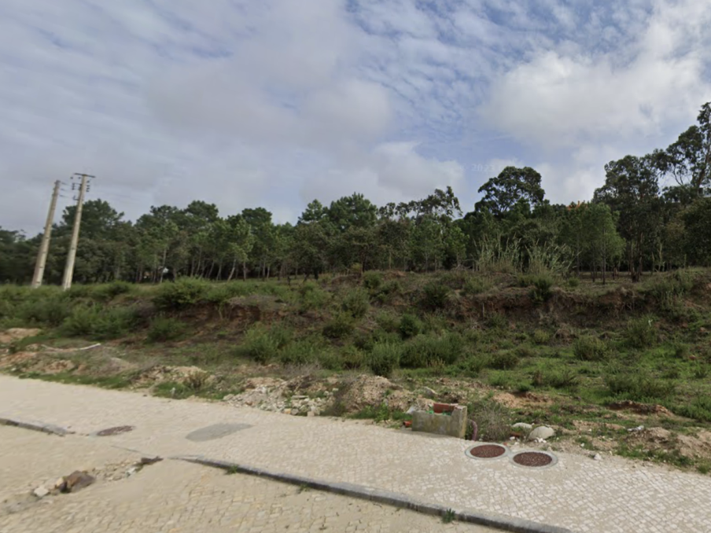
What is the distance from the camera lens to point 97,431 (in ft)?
27.5

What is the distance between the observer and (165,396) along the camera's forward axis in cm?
1076

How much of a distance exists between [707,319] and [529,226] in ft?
65.9

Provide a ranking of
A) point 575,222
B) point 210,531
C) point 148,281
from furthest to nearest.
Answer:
point 148,281
point 575,222
point 210,531

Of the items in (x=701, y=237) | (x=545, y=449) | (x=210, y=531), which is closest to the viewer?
(x=210, y=531)

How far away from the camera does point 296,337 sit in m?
16.7

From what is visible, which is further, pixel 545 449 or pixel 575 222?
pixel 575 222

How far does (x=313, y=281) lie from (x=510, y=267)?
375 inches

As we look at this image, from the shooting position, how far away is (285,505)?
193 inches

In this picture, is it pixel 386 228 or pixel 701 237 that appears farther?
pixel 386 228

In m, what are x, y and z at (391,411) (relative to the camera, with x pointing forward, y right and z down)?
(7.96, 0.68, 2.30)

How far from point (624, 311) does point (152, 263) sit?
145 ft

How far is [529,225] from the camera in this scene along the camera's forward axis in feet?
106

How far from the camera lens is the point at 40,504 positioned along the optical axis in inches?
228

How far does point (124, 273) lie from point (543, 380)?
5164 cm

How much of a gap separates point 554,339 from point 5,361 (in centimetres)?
1495

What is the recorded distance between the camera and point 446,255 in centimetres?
3450

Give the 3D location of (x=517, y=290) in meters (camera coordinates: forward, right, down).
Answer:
(17.89, 6.27, 0.93)

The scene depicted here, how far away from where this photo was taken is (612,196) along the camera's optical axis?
29.2 metres

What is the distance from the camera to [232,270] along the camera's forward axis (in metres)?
47.8

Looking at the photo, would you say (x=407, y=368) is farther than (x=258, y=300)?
No

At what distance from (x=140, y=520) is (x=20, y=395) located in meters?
7.74

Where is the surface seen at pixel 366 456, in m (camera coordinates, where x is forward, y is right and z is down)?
(5.97, 0.22, 2.22)
